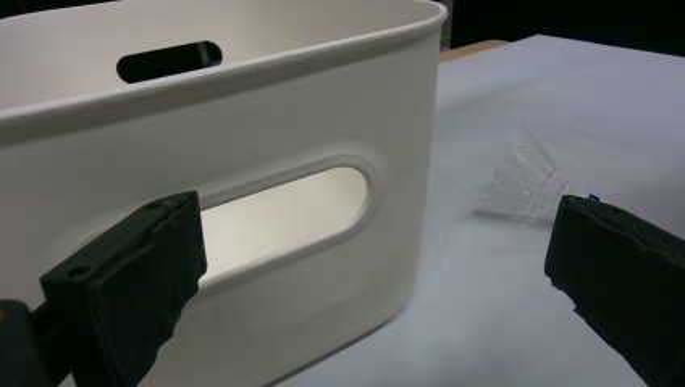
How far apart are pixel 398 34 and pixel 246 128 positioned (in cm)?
5.4

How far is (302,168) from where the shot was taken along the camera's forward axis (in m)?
0.115

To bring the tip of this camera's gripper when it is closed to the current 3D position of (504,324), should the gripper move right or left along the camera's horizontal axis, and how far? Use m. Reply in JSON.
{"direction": "right", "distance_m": 0.077}

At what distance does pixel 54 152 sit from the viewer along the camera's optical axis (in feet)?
0.268

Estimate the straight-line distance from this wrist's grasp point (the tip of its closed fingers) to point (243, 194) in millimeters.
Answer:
41

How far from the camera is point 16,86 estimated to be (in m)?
0.222

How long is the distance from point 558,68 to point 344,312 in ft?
1.596

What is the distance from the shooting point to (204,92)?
0.090 meters

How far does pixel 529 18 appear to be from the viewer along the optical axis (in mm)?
1063

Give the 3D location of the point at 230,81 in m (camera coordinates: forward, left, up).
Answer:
(0.091, 0.029, 0.029)

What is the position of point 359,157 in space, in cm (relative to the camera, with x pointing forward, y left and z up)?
(12.5, -0.6, 1.3)

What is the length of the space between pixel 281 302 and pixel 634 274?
0.115m

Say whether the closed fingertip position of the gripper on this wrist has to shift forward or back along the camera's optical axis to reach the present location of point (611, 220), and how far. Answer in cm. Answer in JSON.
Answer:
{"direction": "back", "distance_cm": 4.1}

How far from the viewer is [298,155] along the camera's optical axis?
0.112 meters

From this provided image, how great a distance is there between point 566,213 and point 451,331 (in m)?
0.126

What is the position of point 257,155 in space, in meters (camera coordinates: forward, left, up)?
(0.106, 0.026, 0.012)

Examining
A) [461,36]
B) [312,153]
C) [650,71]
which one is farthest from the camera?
[461,36]

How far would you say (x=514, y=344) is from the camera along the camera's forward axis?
0.177 m

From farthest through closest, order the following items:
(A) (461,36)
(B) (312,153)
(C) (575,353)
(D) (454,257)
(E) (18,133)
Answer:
(A) (461,36) > (D) (454,257) > (C) (575,353) > (B) (312,153) > (E) (18,133)

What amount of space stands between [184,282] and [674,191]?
1.117 ft

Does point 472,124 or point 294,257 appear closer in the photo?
point 294,257

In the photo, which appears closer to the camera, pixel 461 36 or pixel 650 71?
pixel 650 71

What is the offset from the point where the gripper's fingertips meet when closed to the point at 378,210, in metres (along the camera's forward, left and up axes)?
(0.031, -0.005, 0.001)

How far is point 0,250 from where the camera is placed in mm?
86

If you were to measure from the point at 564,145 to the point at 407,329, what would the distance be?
9.75 inches

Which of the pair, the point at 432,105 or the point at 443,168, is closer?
the point at 432,105

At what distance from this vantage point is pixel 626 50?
503mm
